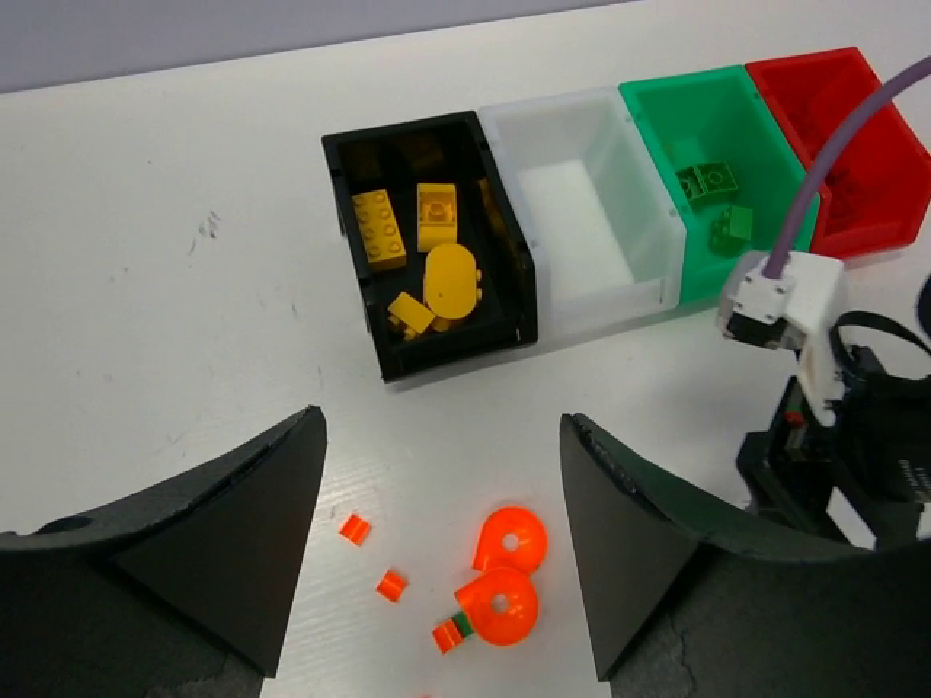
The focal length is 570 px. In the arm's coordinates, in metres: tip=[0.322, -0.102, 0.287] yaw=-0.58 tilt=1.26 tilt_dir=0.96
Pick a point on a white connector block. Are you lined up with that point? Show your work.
White connector block: pixel (778, 298)
Where the gripper would land if lowered straight down: (418, 519)
Error right in the image ≈ 0.145 m
Error up in the image ≈ 0.073 m
Image right, in the arm's axes = (cos(yaw), sin(yaw)) = (cos(-0.58), sin(-0.58)) = (0.836, -0.548)
Image up, in the arm's axes = (-sin(yaw), cos(yaw)) = (0.548, 0.836)
Move = error right · image right + error up · image up = 0.145 · (0.836, -0.548) + 0.073 · (0.548, 0.836) = (0.161, -0.018) m
Goal = tip + move = (0.322, -0.102) + (0.161, -0.018) = (0.483, -0.120) m
Length of the move = √(0.161² + (-0.018)²) = 0.162 m
Lined up (within 0.02 m)? 0.162 ≥ 0.02, so no
